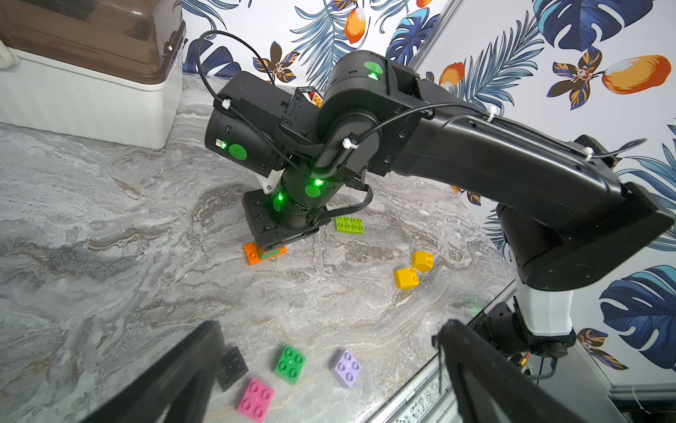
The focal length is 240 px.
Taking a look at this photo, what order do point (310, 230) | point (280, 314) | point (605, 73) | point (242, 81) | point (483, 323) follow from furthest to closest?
point (605, 73) > point (483, 323) > point (280, 314) > point (310, 230) > point (242, 81)

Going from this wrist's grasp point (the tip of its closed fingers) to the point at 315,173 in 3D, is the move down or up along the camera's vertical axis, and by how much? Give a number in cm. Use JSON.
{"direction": "up", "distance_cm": 7.3}

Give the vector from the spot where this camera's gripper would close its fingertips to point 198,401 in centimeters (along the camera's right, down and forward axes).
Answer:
(-4.6, 1.4, -1.4)

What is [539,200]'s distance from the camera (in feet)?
0.653

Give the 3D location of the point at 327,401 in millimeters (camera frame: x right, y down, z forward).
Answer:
(-6, 257, 322)

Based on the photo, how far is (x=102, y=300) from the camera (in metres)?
0.281

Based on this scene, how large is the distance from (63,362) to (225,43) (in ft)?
2.010

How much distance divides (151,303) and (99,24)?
31.7 cm

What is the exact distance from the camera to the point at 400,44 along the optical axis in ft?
2.575

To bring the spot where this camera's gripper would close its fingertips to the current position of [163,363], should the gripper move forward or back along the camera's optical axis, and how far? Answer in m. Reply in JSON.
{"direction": "back", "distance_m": 0.026}

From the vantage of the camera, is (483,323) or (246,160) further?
(483,323)

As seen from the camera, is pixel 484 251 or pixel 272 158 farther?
pixel 484 251

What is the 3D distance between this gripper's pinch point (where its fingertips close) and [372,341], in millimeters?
347

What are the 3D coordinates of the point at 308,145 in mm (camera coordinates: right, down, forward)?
(-20, -43, 197)

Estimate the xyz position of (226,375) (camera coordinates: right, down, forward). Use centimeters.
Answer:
(-12.5, 19.3, 27.8)

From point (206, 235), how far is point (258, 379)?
0.206m

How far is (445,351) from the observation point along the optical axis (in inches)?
3.84

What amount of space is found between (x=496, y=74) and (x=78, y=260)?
1015 mm

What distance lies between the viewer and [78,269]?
287mm

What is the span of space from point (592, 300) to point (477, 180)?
0.729 meters

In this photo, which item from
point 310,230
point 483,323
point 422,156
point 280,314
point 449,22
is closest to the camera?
point 422,156

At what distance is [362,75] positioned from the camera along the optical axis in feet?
0.584

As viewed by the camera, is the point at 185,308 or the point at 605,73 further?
the point at 605,73

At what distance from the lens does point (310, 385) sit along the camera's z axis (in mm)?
324

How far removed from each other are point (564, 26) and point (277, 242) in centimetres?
86.6

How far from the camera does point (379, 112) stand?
0.174 meters

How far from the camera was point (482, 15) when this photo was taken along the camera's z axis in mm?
724
